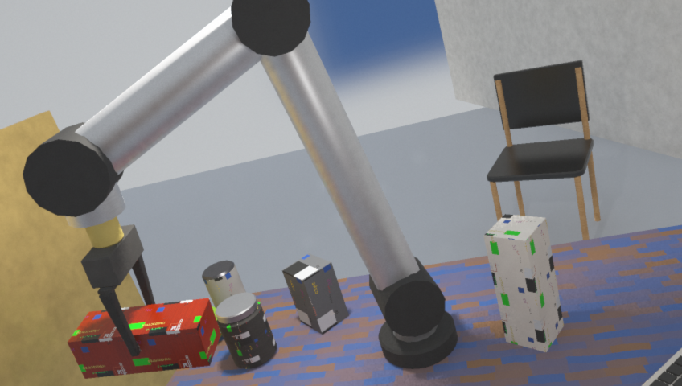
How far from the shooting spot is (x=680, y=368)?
70.9 cm

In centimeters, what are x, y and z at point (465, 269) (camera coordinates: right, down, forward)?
(25.1, 15.5, 110.0)

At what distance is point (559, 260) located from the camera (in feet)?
3.40

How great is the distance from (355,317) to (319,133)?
45.1cm

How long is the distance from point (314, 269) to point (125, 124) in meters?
0.46

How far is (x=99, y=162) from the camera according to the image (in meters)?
0.67

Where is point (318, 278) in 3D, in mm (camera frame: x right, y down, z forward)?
(-41, 159, 1011)

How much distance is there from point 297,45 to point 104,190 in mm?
301

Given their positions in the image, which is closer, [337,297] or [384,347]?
[384,347]

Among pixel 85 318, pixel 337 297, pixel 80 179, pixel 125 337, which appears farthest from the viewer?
pixel 337 297

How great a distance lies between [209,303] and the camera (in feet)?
2.76

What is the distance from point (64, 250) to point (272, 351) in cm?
50.0

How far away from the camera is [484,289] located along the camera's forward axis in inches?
40.20

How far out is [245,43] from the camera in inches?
26.65

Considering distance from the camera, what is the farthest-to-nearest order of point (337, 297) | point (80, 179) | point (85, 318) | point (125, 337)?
point (337, 297), point (85, 318), point (125, 337), point (80, 179)

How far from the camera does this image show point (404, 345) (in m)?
0.88

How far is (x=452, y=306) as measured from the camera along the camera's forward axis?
1.00m

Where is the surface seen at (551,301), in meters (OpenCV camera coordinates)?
(0.321, 0.165, 0.829)

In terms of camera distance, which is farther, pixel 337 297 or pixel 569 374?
pixel 337 297

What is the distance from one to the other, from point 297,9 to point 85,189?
34.5 cm

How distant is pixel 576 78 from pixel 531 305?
2.10 m

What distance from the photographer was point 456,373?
0.84 metres

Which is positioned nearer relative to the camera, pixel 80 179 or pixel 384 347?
pixel 80 179
